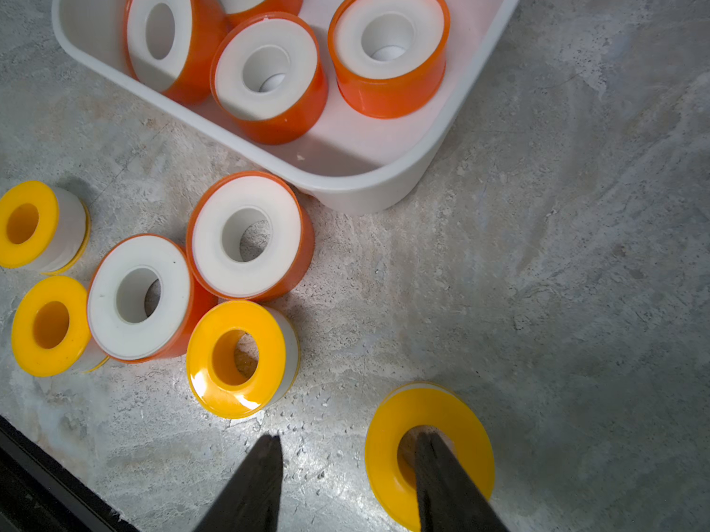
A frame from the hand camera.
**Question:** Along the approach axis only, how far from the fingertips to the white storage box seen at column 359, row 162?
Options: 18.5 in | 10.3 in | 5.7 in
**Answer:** 5.7 in

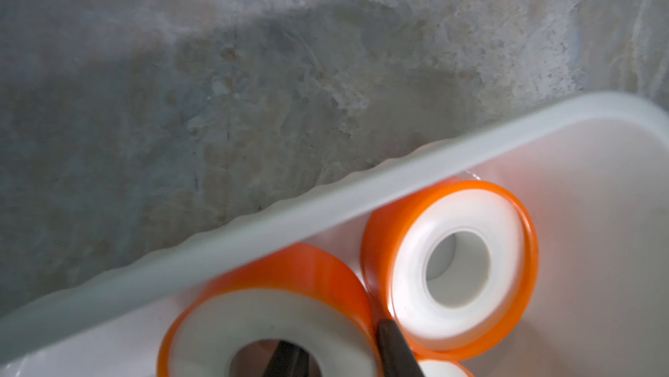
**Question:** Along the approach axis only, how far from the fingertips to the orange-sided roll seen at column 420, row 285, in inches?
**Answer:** 0.4 in

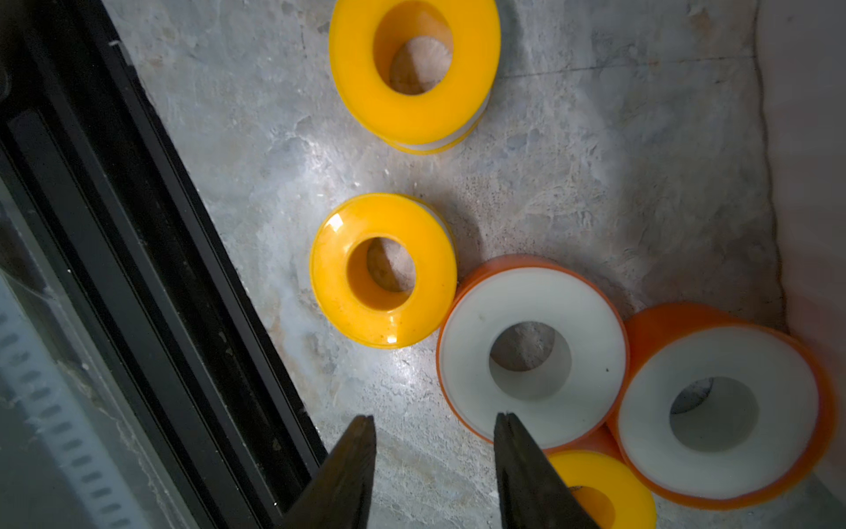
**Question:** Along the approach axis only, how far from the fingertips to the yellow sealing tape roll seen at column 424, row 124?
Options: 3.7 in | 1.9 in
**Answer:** 1.9 in

